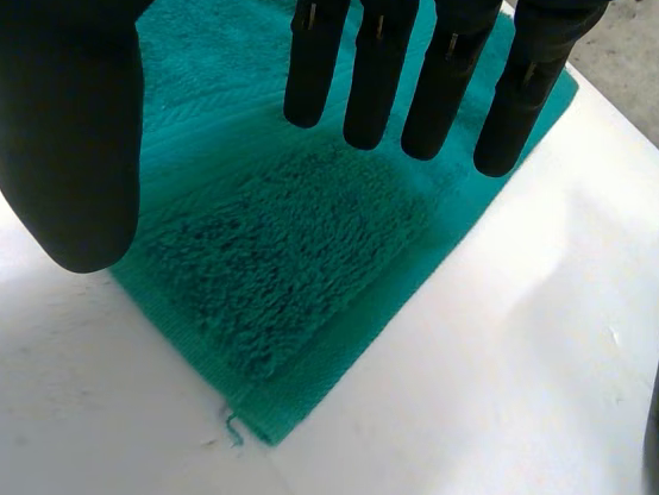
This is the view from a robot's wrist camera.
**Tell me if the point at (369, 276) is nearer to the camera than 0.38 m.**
yes

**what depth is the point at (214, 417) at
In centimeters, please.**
11.4 cm, roughly.

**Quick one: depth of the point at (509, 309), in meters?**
About 0.197 m from the camera.

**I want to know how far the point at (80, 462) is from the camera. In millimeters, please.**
Approximately 95 mm.

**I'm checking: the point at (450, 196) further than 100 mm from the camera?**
yes

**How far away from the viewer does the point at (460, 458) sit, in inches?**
I'd say 5.6 in.

